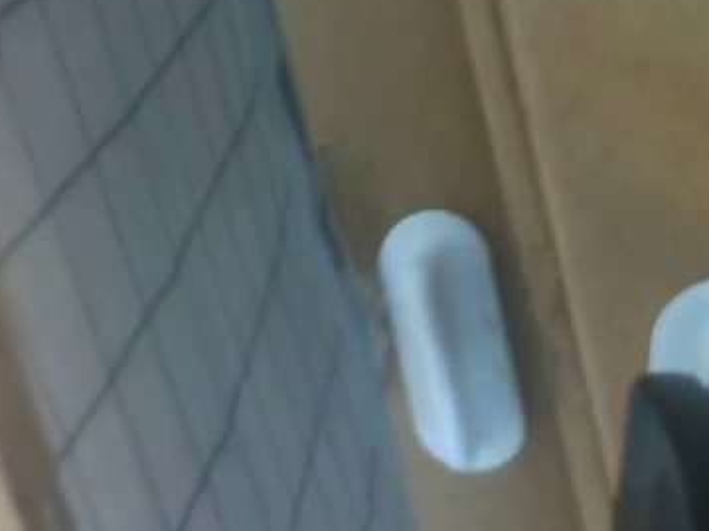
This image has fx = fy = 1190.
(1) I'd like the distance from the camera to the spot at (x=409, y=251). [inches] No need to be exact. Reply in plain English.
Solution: The spot at (x=409, y=251) sits 7 inches from the camera.
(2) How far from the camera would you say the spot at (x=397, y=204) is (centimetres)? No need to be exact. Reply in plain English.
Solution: The spot at (x=397, y=204) sits 18 centimetres from the camera.
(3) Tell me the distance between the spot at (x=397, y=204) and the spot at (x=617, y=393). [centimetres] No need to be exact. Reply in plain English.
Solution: The segment joining the spot at (x=397, y=204) and the spot at (x=617, y=393) has a length of 4 centimetres.
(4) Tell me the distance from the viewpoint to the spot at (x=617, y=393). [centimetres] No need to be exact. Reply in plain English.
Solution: The spot at (x=617, y=393) lies at roughly 16 centimetres from the camera.
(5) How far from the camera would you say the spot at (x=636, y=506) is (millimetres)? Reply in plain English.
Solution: The spot at (x=636, y=506) is at a depth of 114 millimetres.
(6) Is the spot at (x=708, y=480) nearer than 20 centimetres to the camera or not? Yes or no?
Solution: Yes
